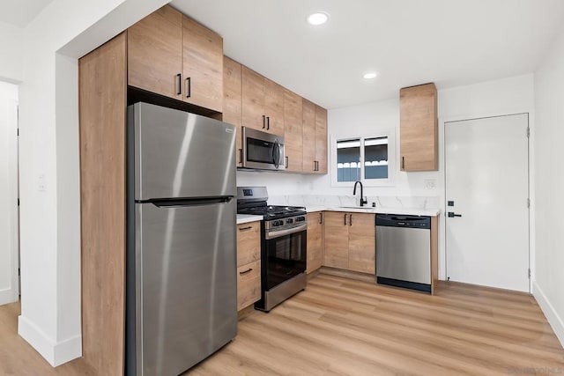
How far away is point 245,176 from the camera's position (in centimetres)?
357

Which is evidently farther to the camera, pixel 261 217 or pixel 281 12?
pixel 261 217

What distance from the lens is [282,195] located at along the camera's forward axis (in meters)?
4.26

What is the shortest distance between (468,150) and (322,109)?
2.03 m

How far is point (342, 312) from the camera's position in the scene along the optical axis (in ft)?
9.16

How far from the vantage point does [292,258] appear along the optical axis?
3164 millimetres

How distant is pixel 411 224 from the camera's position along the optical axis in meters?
3.34

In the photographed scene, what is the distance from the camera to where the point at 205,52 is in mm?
2234

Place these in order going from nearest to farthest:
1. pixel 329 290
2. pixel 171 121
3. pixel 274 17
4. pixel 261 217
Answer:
pixel 171 121 < pixel 274 17 < pixel 261 217 < pixel 329 290

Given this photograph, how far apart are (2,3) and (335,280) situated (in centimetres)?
393

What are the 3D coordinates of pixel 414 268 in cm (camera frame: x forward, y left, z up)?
(332, -150, -90)

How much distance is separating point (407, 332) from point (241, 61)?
9.30ft

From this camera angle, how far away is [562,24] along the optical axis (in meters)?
2.20

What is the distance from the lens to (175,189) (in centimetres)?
178

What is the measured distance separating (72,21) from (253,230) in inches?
75.6

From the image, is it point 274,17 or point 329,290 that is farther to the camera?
point 329,290

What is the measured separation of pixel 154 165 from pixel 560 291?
10.1 ft

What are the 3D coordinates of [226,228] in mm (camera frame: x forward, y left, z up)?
(2139, 399, -294)

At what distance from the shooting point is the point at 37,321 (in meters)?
2.17

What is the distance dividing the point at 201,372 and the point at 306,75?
2862 mm

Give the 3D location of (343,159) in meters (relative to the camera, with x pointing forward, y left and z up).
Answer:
(4.54, -0.94, 0.43)

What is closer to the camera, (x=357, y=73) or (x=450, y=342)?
(x=450, y=342)

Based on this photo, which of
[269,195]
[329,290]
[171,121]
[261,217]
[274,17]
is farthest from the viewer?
[269,195]
